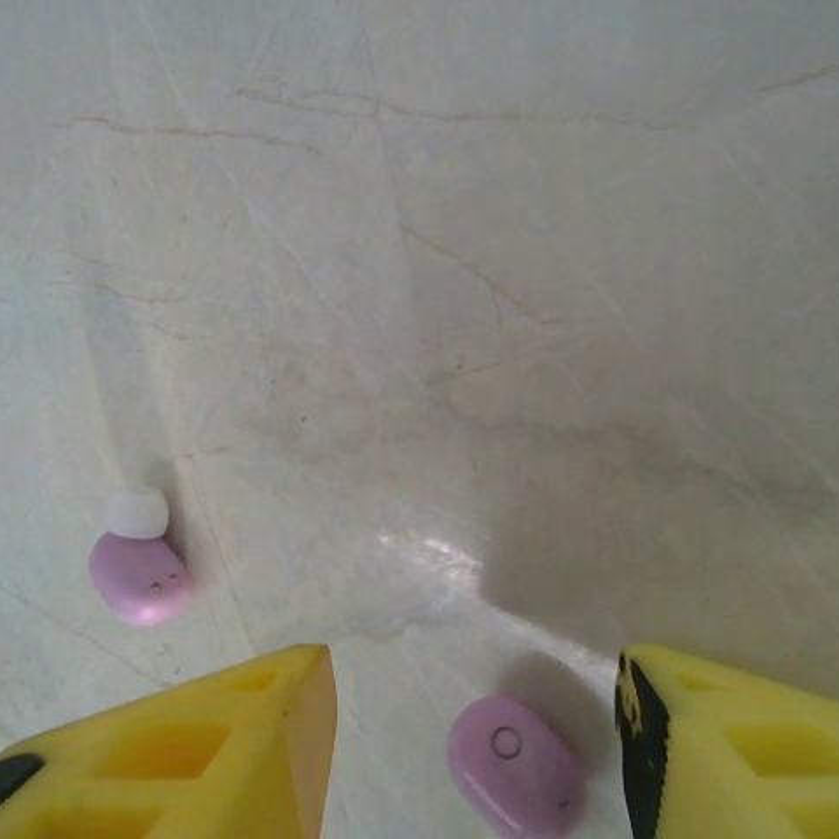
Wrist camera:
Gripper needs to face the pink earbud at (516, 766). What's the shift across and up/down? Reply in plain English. 0.6 cm to the right and 1.4 cm down to line up with the pink earbud at (516, 766).
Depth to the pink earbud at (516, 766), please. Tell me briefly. Approximately 9.6 cm.
